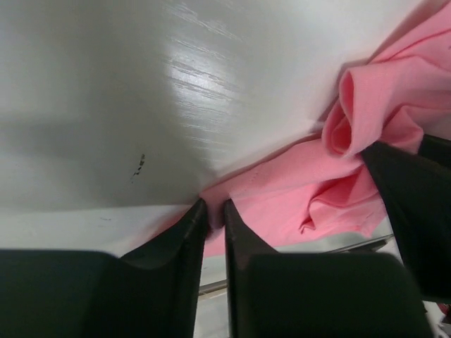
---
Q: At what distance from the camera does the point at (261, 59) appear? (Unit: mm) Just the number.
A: 95
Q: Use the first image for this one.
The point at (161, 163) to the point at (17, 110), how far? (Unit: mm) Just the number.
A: 52
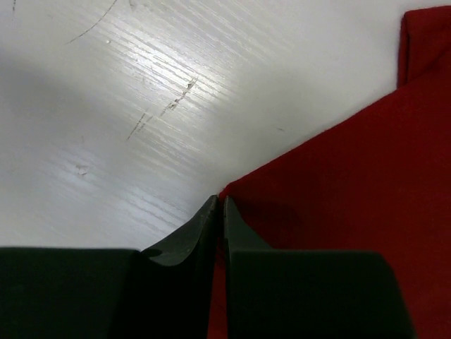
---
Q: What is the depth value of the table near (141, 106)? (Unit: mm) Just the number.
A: 141
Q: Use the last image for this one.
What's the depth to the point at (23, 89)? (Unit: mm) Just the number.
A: 140
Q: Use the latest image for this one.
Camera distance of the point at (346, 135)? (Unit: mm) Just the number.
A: 140
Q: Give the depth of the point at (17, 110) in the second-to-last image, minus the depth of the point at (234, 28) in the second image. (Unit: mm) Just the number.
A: -60
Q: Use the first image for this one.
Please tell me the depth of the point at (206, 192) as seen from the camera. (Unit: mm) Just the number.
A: 144
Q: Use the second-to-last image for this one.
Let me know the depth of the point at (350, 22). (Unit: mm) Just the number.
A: 99
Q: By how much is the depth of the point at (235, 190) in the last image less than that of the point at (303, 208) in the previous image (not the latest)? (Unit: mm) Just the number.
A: 59
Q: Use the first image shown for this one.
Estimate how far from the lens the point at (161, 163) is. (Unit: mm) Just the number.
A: 114
